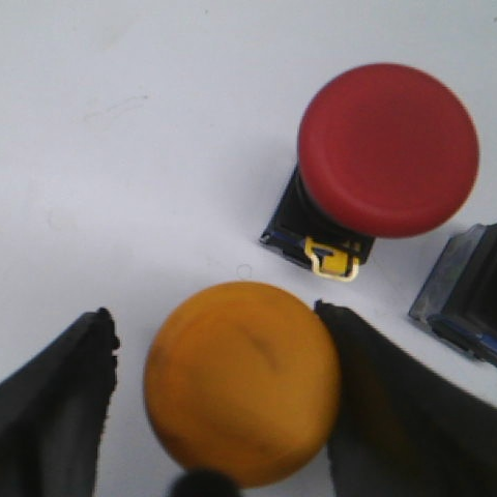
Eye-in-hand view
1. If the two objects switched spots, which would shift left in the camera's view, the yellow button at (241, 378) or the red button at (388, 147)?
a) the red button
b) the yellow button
a
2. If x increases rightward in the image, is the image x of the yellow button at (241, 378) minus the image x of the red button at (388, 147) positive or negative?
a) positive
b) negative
b
